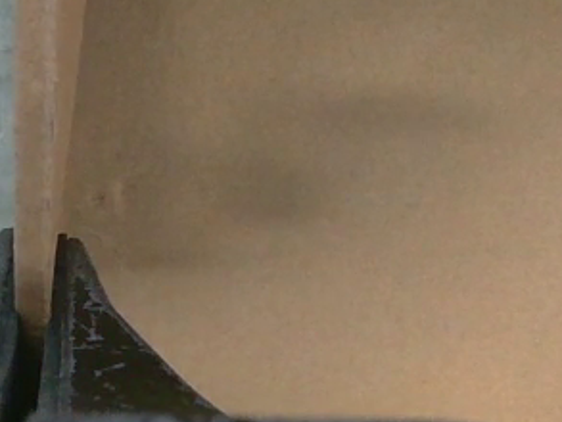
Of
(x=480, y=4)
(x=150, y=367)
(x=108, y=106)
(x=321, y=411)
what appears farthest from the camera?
(x=321, y=411)

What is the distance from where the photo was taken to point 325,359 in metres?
0.20

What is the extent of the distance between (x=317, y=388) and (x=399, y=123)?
64 millimetres

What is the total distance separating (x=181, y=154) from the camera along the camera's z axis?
6.55 inches

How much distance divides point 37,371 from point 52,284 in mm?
24

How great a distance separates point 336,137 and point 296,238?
23 millimetres

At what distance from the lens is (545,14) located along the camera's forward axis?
0.607 ft

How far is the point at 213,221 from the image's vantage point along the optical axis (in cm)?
17.5

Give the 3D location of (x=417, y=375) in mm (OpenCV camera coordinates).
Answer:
(30, 38, 210)

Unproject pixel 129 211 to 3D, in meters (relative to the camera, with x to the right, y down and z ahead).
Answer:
(-0.031, 0.000, 0.167)

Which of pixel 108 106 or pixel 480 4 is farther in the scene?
pixel 480 4

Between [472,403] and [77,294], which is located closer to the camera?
[77,294]

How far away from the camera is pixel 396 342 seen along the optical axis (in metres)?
0.20

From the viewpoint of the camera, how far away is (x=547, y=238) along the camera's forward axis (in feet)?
0.68

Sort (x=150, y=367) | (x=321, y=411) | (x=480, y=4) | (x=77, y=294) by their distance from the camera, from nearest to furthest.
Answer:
(x=150, y=367)
(x=77, y=294)
(x=480, y=4)
(x=321, y=411)

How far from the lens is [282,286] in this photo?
0.613ft

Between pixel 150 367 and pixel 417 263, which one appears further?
pixel 417 263

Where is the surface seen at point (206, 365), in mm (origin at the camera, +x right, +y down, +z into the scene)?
(-17, 34, 188)

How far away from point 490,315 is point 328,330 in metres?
0.04

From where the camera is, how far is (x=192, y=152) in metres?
0.17

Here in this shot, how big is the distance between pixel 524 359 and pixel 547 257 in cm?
2.7

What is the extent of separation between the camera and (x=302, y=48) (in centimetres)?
16.8
